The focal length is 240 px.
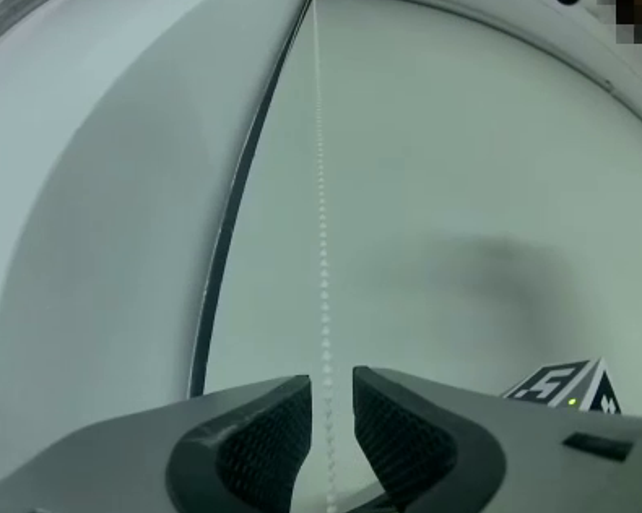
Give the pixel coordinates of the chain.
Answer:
(325, 299)

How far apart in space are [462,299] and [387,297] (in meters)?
0.098

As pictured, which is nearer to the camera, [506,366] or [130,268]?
[130,268]

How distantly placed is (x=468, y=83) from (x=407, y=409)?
672 mm

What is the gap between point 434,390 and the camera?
69 millimetres

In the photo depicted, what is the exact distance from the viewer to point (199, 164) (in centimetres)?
26.8

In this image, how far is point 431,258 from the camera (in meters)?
0.292

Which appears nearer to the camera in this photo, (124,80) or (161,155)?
(124,80)

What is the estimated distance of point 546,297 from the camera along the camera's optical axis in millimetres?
278

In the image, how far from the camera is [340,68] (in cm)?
42.7

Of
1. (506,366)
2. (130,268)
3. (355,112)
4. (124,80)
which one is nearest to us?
(124,80)

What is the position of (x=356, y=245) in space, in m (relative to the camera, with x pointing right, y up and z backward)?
(0.044, 0.013, -0.295)

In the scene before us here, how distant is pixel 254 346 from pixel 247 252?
4.33 inches

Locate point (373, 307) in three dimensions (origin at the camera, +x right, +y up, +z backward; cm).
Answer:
(5.9, -5.8, -27.0)

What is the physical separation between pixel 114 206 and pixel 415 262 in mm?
309

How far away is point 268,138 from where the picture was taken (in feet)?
1.152

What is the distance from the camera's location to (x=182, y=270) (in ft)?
0.851

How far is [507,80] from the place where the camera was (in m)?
0.478
